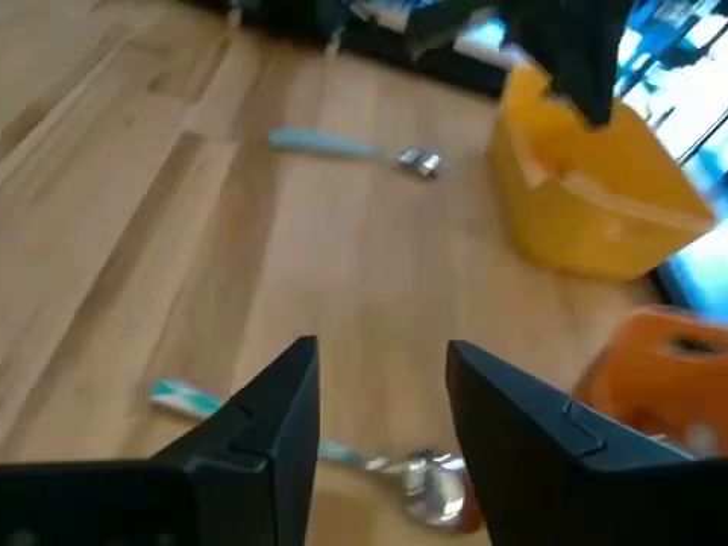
**Question:** Which word wrongly describes where the spoon at (429,476) is relative to the light-blue handle at (285,138), left or right?
**Answer:** left

**Question:** If this shot were displayed mirrored, like a selfie preview, is the light-blue handle at (285,138) on the right or left of the spoon at (429,476)?
**Answer:** right

**Question:** Does the part of the orange bin at (707,385) lie within pixel columns width / 2 to width?
**Answer:** yes

